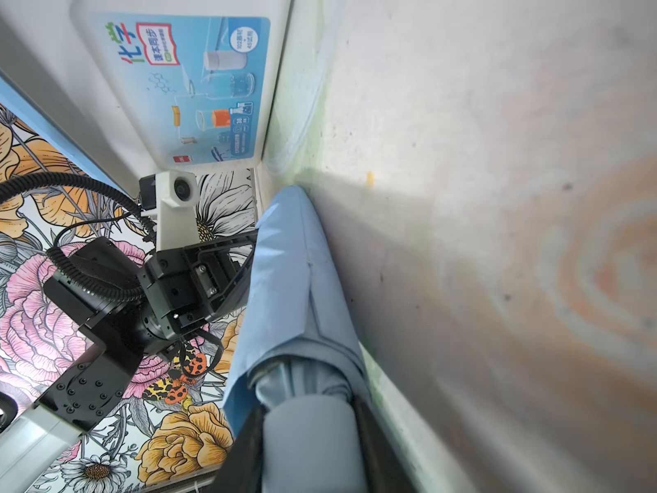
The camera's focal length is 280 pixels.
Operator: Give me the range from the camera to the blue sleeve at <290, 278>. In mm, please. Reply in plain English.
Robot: The distance from the camera to the blue sleeve at <290, 278> is 122 millimetres.
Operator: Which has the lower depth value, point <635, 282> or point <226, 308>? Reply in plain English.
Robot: Of point <635, 282> and point <226, 308>, the shallower in depth is point <635, 282>.
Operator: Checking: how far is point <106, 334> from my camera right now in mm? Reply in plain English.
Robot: In camera coordinates, point <106, 334> has a depth of 276 millimetres.
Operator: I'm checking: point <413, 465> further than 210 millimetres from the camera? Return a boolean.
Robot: false
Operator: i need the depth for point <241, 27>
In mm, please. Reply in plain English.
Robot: Looking through the camera, point <241, 27> is about 177 millimetres away.
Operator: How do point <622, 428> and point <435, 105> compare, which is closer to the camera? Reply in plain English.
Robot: Comparing point <622, 428> and point <435, 105>, the smaller distance from the camera belongs to point <622, 428>.
